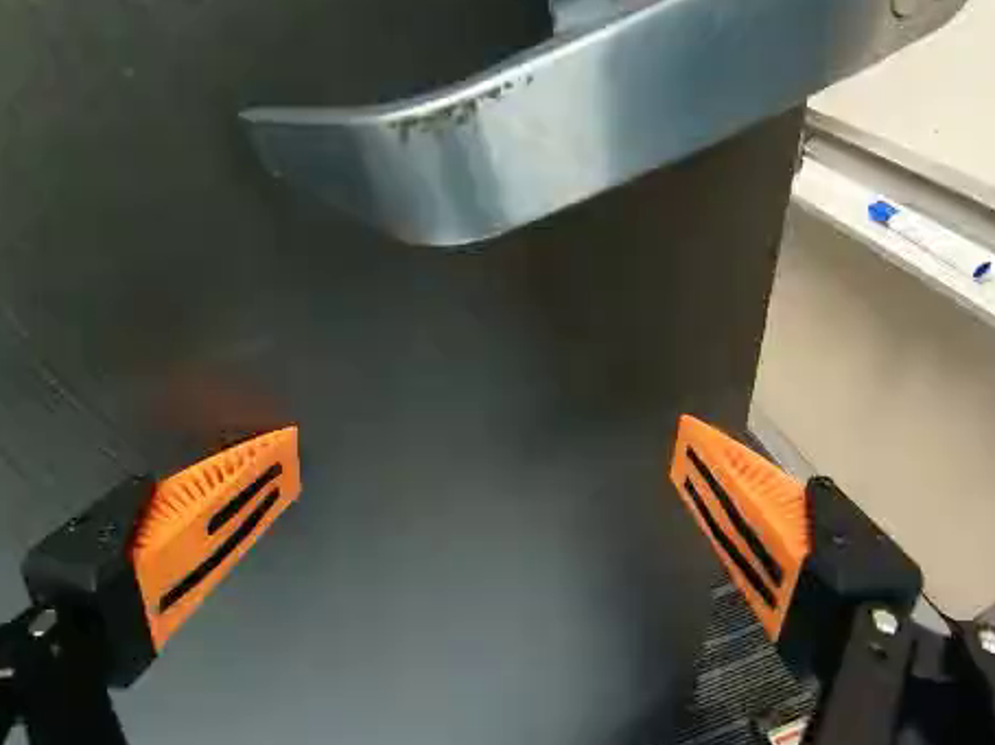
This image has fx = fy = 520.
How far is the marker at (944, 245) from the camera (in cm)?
46.3
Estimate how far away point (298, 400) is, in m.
0.166
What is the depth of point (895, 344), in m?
0.738
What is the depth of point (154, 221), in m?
0.131
